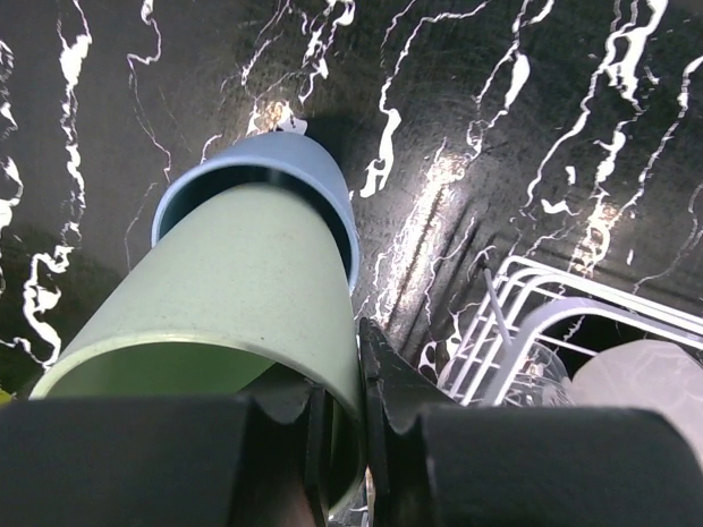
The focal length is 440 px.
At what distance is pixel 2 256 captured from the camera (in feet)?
0.94

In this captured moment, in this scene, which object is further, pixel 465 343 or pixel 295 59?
pixel 465 343

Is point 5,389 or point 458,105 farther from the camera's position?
point 5,389

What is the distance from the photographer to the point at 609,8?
0.730 feet

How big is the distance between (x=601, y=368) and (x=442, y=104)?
0.595ft

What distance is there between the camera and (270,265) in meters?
0.11

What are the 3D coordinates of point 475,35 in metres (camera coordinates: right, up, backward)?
(0.065, 0.119, -0.229)

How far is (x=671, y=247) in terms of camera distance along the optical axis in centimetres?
26.9

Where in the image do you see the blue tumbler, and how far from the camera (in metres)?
[321, 176], 0.169 metres

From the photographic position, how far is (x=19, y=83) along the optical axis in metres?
0.25

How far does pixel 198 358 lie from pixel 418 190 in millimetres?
166

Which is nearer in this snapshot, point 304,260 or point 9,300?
point 304,260

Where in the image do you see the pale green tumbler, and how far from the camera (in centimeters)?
[230, 295], 9.3 centimeters

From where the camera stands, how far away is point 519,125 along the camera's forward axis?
0.805 ft

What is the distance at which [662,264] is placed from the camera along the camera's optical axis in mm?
273

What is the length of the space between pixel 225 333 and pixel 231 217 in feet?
0.17

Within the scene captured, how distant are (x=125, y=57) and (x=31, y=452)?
262mm

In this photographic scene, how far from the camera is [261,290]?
9.8 centimetres

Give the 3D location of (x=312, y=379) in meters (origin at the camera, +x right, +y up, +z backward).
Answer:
(-0.008, -0.023, -0.087)
